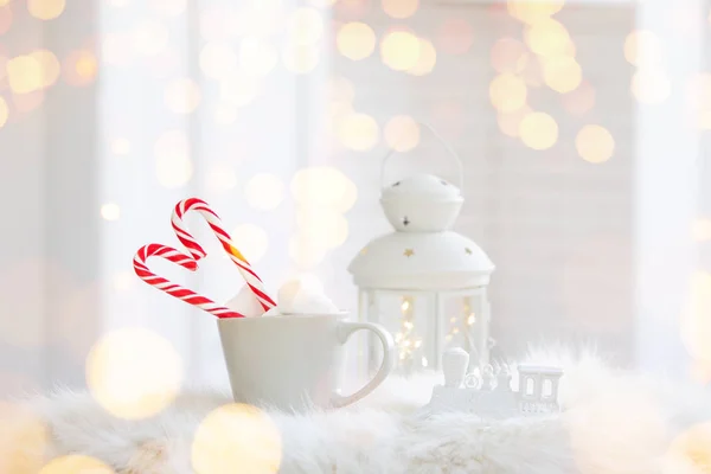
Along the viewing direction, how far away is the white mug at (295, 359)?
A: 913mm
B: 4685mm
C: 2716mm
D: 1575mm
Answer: A
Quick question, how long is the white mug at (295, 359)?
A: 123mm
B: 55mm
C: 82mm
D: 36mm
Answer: A
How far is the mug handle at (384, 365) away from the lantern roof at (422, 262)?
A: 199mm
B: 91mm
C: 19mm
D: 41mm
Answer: A
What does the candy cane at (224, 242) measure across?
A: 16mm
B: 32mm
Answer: B
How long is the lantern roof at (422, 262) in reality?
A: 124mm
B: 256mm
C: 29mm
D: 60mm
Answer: A
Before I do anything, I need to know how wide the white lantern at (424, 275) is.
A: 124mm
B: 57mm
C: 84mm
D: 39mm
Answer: A
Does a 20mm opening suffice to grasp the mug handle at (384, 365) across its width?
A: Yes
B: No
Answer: B
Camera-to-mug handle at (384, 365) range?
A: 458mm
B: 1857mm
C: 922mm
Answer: C
